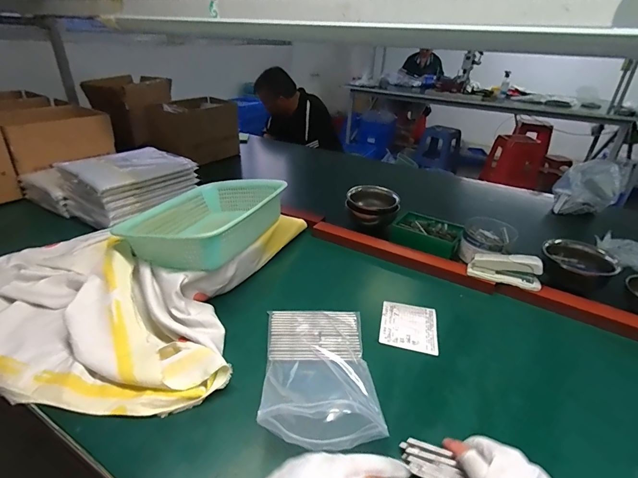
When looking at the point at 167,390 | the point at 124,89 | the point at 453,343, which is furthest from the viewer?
the point at 124,89

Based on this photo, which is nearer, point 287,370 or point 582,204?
point 287,370

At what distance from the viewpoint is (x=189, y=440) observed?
415 millimetres

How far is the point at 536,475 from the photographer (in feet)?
1.153

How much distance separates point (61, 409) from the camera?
42.6 cm

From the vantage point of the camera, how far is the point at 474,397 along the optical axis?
1.558 ft

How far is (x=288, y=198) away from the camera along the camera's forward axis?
1702 millimetres

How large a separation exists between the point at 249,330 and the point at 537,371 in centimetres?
43.0

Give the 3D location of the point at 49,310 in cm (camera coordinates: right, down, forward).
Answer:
(-43.9, 11.6, 57.5)

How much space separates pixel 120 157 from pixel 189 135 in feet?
1.472

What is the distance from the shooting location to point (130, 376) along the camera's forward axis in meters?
0.454

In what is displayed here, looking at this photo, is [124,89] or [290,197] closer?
[124,89]

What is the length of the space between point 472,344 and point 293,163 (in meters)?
1.380

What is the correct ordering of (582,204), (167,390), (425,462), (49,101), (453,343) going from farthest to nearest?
(49,101) > (582,204) > (453,343) > (167,390) > (425,462)

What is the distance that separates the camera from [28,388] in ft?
1.485

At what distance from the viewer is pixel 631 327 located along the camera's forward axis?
56.7 centimetres

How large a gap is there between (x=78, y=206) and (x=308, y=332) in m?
0.699

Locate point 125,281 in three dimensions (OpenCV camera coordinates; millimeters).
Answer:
(-307, 68, 558)

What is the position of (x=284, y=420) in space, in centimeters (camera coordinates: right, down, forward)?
(-3.9, 20.8, 40.6)

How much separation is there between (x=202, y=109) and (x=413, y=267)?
991mm

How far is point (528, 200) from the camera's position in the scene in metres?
1.082

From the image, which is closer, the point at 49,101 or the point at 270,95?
the point at 49,101

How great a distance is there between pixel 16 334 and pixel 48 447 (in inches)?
64.43
